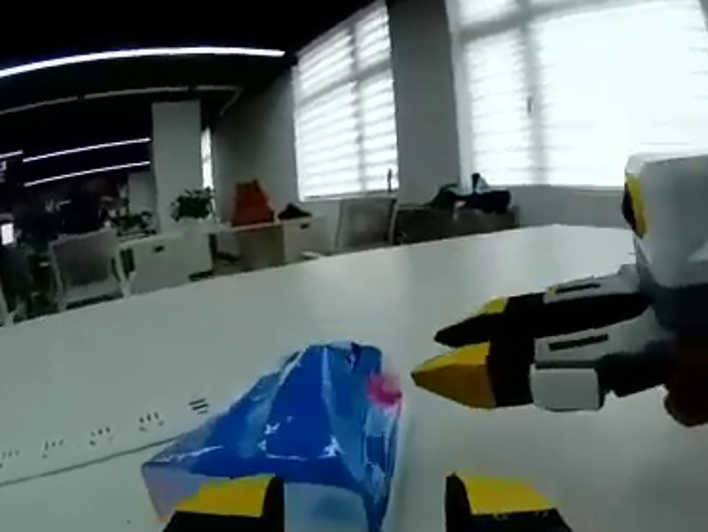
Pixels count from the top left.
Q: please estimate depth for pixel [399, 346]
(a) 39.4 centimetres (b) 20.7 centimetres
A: a
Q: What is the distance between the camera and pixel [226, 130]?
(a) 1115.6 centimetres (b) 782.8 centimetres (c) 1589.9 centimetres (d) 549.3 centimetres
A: d
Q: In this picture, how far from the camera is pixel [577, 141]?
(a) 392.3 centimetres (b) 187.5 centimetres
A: b
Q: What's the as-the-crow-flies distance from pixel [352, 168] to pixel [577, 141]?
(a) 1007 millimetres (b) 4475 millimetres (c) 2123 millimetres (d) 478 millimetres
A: c
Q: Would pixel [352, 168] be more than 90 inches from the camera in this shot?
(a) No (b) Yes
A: b
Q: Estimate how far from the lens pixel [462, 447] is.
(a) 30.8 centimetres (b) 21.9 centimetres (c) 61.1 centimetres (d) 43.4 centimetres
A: b
